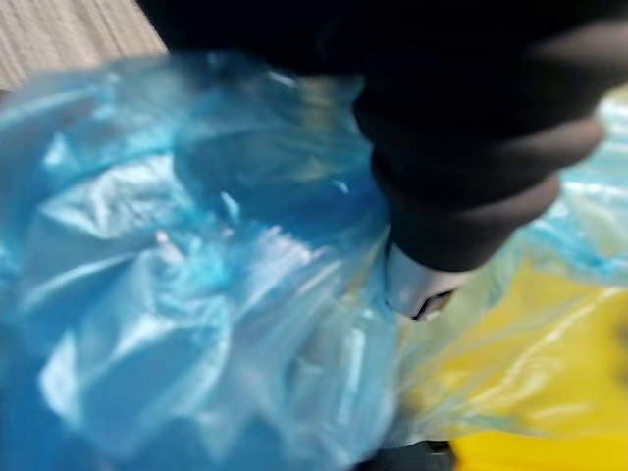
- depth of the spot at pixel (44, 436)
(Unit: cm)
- It's about 8.3 centimeters away.
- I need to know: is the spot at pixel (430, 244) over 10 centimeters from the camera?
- No.
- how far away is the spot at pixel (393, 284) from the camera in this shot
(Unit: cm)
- 9.8 centimeters from the camera.
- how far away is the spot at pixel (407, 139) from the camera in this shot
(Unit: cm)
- Maybe 7.8 centimeters.
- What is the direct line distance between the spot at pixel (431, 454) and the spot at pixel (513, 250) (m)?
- I'd say 0.094 meters.
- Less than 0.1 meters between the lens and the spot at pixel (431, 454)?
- No.
